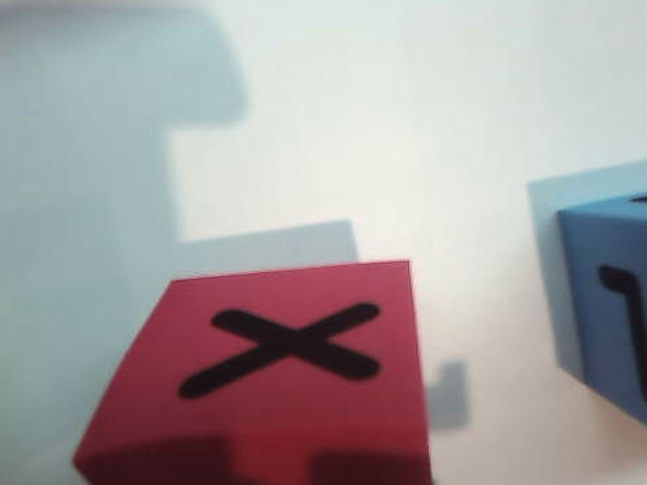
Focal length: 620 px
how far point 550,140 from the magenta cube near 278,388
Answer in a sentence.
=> The vector from point 550,140 to the magenta cube near 278,388 has a length of 112 millimetres.
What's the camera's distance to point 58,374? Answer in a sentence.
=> The photo places point 58,374 at a depth of 162 millimetres.
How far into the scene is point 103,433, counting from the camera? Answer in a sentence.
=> From the viewpoint of this photo, point 103,433 is 87 millimetres away.
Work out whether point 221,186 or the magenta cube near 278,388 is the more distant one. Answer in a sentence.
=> Of point 221,186 and the magenta cube near 278,388, the one sitting further away is point 221,186.
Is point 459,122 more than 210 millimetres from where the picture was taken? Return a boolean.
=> False
